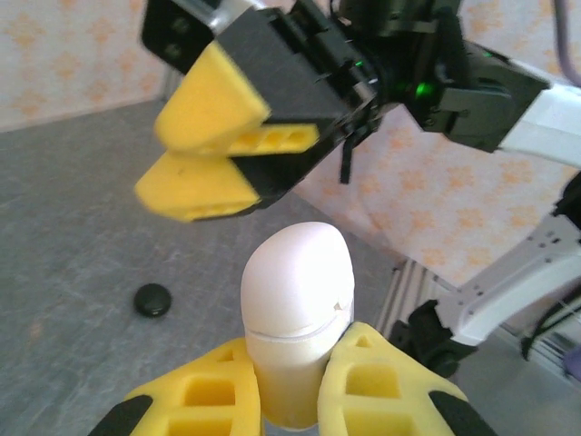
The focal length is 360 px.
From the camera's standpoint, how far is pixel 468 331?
0.46 m

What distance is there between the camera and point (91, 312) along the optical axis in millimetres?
448

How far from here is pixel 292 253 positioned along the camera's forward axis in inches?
2.98

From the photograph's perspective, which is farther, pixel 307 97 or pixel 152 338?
pixel 152 338

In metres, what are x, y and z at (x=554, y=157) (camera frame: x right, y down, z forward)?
(0.214, -0.049, 0.282)

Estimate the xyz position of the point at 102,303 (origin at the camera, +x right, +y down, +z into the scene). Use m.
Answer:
(-0.239, 0.110, 0.461)

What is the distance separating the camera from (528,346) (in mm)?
737

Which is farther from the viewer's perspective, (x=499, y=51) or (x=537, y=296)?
(x=499, y=51)

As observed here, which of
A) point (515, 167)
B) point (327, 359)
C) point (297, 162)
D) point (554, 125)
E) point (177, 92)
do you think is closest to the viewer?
point (327, 359)

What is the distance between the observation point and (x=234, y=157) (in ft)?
0.67

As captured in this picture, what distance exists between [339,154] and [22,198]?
597 millimetres

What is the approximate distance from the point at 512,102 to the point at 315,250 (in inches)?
8.80

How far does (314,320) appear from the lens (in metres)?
0.07

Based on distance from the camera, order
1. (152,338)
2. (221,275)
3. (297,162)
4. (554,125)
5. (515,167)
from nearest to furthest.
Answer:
(297,162) < (554,125) < (152,338) < (221,275) < (515,167)

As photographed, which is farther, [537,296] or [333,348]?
[537,296]

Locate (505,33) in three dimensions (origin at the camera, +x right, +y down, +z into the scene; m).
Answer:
(0.361, -0.306, 0.583)

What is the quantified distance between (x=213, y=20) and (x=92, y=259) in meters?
0.42

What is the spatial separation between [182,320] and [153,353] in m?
0.06

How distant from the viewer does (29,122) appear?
2.115 ft

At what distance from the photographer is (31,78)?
0.61 m

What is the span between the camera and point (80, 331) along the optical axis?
42.6 centimetres

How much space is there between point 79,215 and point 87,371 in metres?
0.25

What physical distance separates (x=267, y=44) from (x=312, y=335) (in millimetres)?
114
